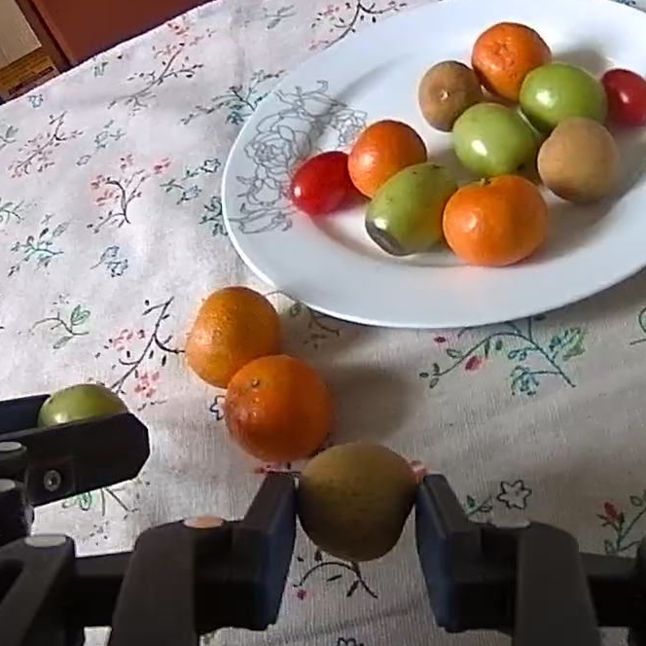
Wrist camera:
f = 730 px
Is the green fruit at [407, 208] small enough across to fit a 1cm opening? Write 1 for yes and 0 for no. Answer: 0
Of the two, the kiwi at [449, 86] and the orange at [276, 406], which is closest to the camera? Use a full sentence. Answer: In the depth comparison of the kiwi at [449, 86] and the orange at [276, 406], the closer one is the orange.
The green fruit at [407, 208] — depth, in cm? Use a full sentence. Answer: Measured from the camera, the green fruit at [407, 208] is 24cm away.
